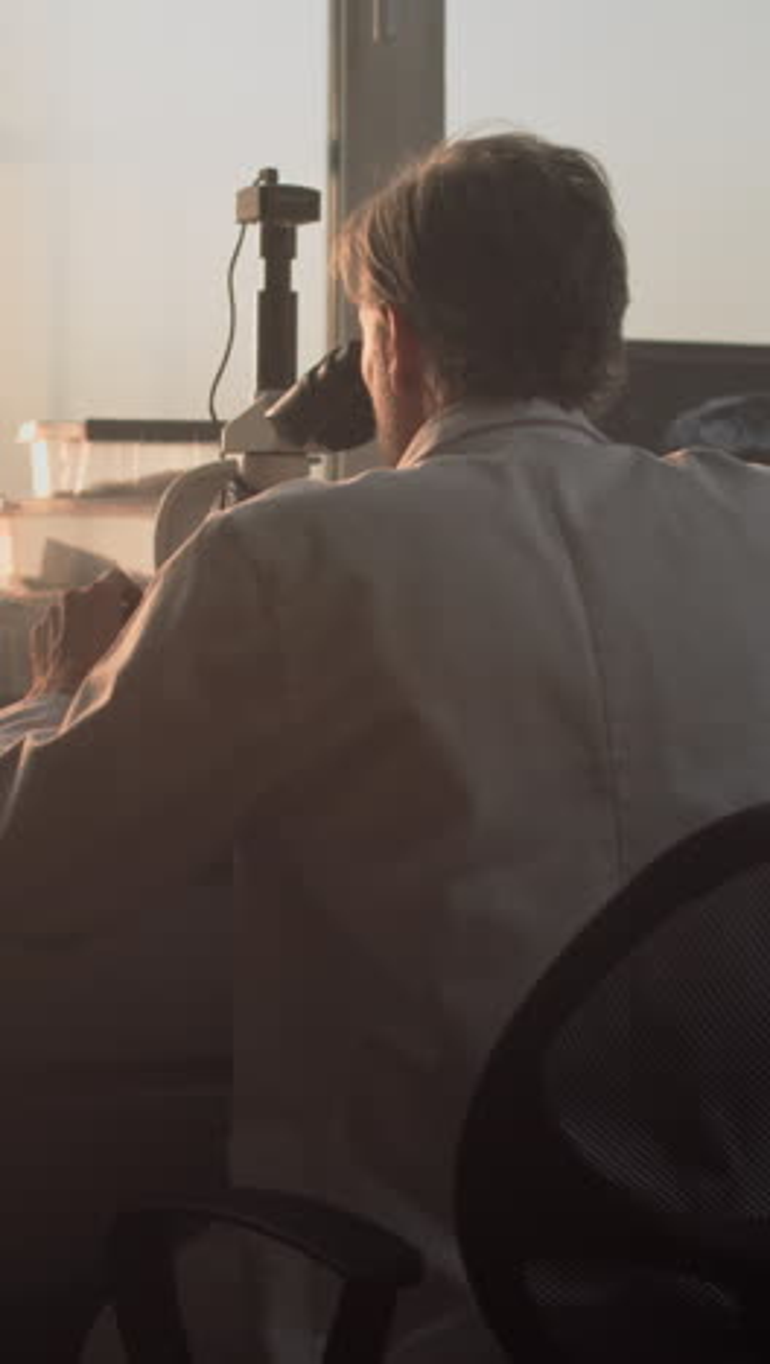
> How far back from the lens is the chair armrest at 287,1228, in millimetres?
It's about 1993 mm away.
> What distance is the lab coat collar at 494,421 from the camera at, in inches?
Maybe 91.9 in.
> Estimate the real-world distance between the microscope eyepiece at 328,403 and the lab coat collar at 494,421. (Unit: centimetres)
Around 63.5 cm.
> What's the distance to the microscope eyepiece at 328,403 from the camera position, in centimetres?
Somewhere near 295.3 cm.
